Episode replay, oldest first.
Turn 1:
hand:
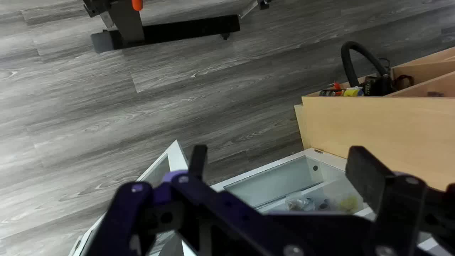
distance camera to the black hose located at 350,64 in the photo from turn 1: 1.32 m
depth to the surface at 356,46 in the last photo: 1.43 m
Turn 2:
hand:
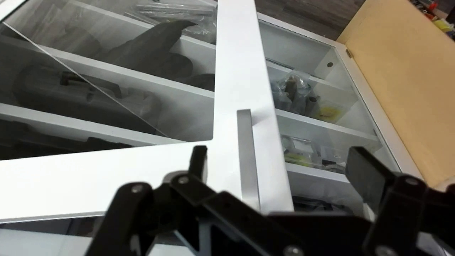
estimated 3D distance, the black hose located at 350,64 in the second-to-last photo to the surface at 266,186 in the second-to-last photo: 0.76 m
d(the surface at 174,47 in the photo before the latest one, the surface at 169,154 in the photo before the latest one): 0.57 m
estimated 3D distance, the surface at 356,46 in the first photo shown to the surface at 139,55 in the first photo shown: 1.16 m
